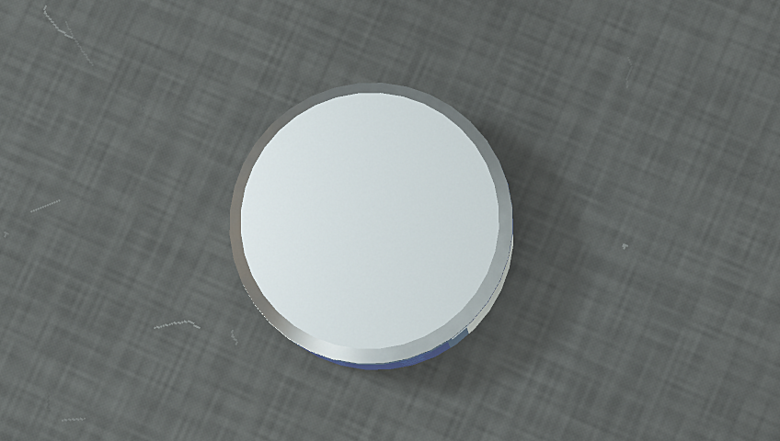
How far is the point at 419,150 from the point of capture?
56.8 cm

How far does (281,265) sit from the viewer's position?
56.6cm

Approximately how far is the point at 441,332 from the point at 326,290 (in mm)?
36

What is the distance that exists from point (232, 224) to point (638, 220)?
0.13m

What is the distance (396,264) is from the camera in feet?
1.85

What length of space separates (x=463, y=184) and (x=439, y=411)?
0.245 feet

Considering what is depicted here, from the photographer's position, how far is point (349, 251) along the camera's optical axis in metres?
0.56

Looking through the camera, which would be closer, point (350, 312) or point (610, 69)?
point (350, 312)

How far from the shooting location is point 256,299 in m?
0.57

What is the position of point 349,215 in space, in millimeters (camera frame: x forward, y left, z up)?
(567, 12, 2)

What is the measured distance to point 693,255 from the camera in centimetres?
59.3

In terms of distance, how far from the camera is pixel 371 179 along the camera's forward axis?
568 millimetres

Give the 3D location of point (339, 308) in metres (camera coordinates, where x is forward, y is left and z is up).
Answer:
(0.563, 0.015, -0.026)

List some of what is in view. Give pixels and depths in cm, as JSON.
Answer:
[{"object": "can", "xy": [372, 226], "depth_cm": 56.6}]

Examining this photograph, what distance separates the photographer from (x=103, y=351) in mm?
601

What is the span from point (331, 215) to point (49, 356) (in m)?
0.11

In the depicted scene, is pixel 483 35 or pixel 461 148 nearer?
pixel 461 148
